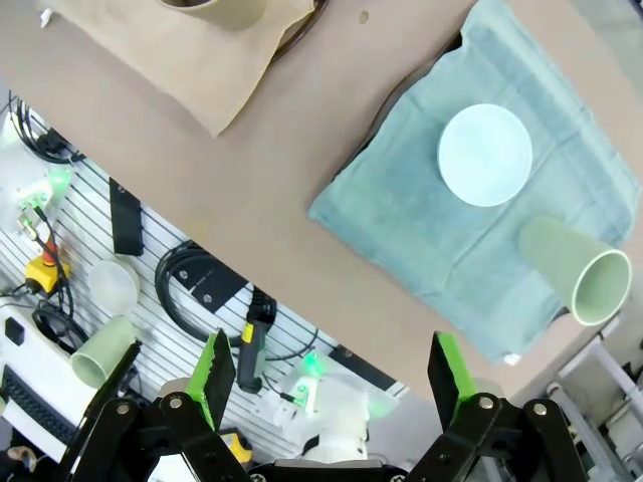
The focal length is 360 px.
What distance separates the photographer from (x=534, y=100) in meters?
0.36

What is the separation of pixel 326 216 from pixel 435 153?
14.9 centimetres

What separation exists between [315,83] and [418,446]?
1.96 m

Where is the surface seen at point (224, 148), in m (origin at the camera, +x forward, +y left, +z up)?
(0.419, 0.122, 0.122)

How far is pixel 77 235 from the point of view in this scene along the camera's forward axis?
0.62 metres

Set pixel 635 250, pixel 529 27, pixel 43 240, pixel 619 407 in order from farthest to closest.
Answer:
pixel 619 407
pixel 43 240
pixel 635 250
pixel 529 27

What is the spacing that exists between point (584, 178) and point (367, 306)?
35.6 centimetres

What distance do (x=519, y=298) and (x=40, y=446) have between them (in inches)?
55.46

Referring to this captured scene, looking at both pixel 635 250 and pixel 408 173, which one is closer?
pixel 408 173

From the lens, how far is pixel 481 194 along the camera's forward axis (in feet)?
1.23

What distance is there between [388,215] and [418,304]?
0.14 metres

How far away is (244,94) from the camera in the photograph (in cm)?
37.7

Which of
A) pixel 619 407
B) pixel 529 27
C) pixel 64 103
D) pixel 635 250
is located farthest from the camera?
pixel 619 407

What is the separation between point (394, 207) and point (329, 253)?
0.10m

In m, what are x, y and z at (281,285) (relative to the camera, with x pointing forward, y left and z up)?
(0.486, 0.059, -0.049)

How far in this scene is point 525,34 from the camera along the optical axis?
34.9 cm

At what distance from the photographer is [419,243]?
44.6 cm

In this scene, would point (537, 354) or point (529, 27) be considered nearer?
point (529, 27)

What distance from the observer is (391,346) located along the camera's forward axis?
52.2 cm

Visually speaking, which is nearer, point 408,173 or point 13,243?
point 408,173

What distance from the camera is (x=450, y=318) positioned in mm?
500

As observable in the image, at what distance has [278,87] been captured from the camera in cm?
39.1

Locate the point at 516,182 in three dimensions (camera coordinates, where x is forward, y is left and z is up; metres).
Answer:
(0.366, -0.214, 0.075)
